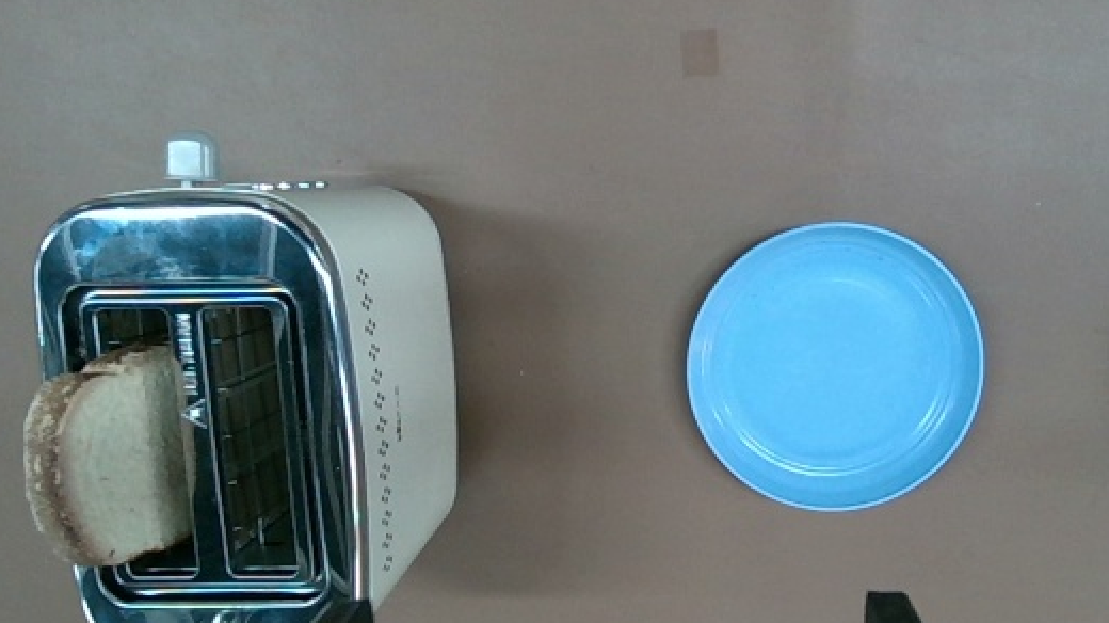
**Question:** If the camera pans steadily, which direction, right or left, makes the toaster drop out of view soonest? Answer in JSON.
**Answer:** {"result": "right"}

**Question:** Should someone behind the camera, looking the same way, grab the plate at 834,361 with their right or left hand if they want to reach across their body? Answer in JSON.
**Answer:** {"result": "left"}

